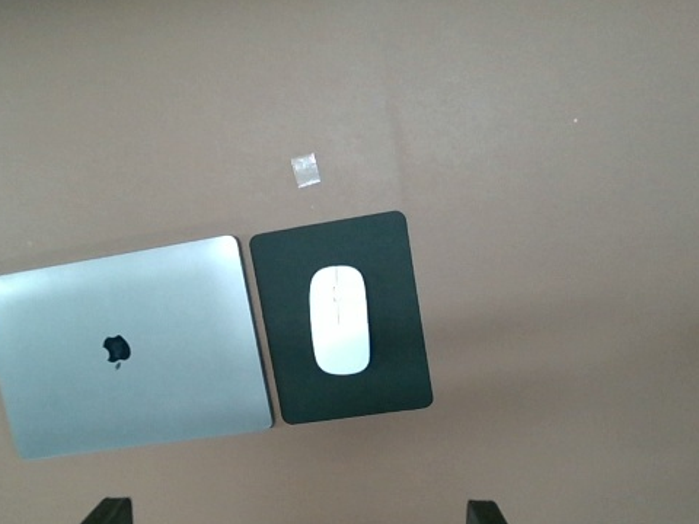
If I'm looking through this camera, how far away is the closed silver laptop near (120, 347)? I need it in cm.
The camera is 60.0 cm from the closed silver laptop near (120, 347).
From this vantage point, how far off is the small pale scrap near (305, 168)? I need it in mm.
About 576 mm from the camera.
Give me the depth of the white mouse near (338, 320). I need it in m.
It's 0.571 m away.
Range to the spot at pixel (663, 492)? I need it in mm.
It's about 574 mm away.
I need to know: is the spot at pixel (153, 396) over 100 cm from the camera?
nope
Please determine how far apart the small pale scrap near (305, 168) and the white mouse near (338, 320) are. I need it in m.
My estimate is 0.158 m.
